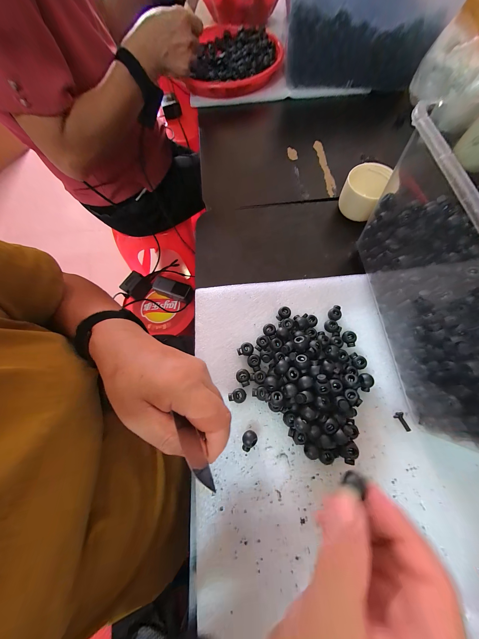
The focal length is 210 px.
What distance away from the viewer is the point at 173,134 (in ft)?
2.580

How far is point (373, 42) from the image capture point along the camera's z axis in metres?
0.359

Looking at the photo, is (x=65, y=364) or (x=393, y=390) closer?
(x=65, y=364)

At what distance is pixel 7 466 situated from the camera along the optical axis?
5.19 inches

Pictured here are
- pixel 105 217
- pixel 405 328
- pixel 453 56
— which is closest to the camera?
pixel 405 328

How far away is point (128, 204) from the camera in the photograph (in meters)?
0.526

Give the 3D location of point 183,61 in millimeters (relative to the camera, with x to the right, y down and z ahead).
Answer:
(-98, -451, 368)

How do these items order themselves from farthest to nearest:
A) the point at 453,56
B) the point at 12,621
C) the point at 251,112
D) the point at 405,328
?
the point at 251,112 > the point at 453,56 > the point at 405,328 > the point at 12,621

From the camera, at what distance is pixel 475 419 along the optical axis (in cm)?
16.0

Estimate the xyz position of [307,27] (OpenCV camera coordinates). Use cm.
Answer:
(11.3, -49.0, 35.3)

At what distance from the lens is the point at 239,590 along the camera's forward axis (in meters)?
0.186

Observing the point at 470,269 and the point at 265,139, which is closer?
the point at 470,269

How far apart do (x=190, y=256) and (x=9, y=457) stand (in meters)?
0.678

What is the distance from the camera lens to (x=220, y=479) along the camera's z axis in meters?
0.215

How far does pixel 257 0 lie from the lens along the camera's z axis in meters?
0.431

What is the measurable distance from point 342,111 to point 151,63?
1.207ft

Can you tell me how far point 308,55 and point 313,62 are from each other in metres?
0.014

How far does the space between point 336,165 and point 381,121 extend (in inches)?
3.67

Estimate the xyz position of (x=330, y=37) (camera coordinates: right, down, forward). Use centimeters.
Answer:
(15.6, -48.2, 35.9)

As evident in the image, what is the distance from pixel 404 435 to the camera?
0.221 m

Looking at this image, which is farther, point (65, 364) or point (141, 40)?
point (141, 40)

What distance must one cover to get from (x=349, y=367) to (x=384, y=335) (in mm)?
67

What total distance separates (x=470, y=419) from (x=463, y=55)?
0.535 meters
